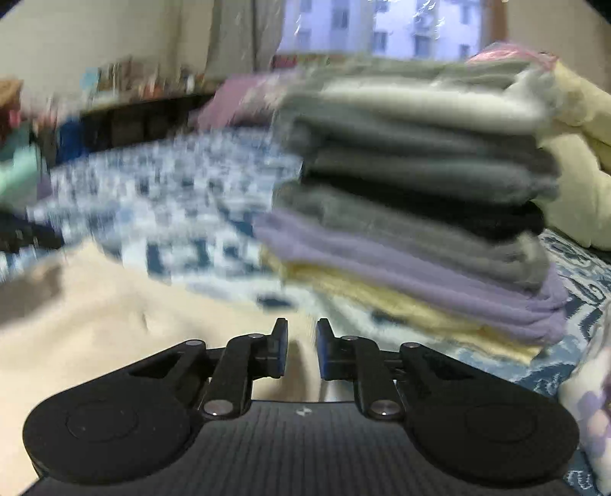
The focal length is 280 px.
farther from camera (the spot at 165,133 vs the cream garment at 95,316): the spot at 165,133
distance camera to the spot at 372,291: 24.7 centimeters
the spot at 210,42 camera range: 140.9 centimeters
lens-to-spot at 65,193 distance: 48.4 centimeters
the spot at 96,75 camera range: 114.0 centimeters
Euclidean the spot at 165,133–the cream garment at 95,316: 213.0 centimeters
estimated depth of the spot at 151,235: 33.5 centimeters
